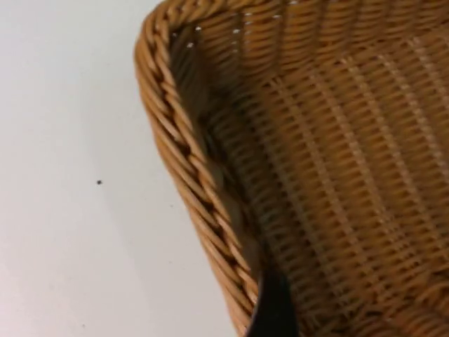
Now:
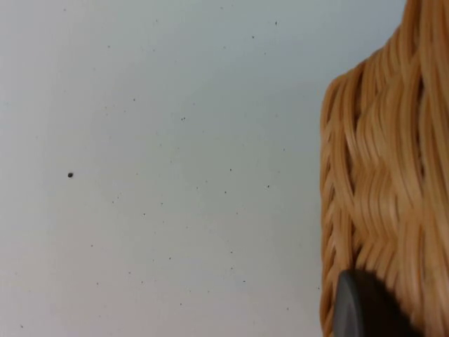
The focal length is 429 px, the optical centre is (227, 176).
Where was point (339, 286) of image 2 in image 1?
on the gripper
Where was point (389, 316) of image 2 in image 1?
on the gripper
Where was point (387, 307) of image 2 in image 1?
on the gripper
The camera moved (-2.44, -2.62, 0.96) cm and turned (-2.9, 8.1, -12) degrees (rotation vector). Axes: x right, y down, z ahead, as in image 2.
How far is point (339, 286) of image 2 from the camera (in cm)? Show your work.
Same point in image 1: it moves with the camera, so can't triangulate
Depth by eye ≈ 11.7 cm
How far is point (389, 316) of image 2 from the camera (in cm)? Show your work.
Same point in image 1: it moves with the camera, so can't triangulate
Depth by eye ≈ 8.9 cm
